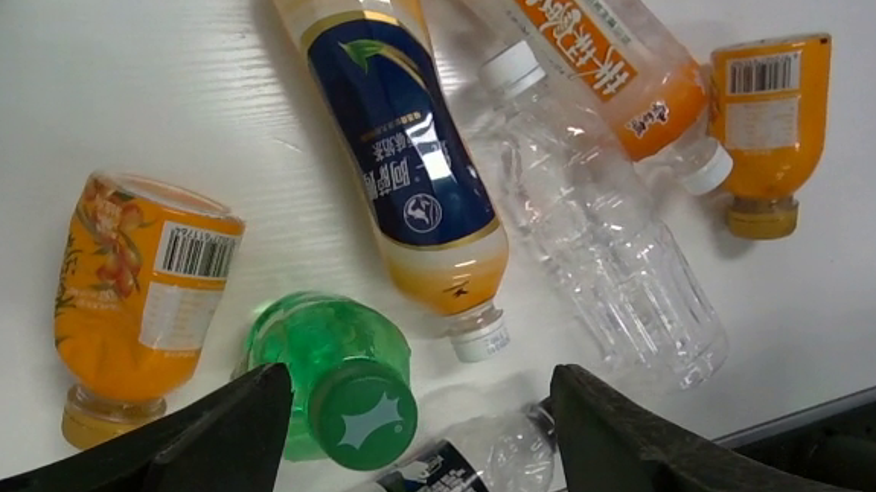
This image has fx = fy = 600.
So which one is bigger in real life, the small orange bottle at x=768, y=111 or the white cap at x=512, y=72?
The small orange bottle
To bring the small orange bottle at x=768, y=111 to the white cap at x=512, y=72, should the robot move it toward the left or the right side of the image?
Left
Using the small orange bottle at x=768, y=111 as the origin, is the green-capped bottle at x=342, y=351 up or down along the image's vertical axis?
Down
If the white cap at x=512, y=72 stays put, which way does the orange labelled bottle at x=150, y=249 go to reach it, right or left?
Right
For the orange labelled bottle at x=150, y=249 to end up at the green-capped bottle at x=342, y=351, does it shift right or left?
Right
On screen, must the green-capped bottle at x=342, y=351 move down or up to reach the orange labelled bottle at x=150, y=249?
Up
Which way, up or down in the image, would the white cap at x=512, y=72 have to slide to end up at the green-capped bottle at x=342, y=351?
Down
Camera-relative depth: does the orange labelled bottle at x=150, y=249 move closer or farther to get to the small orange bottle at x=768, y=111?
Farther
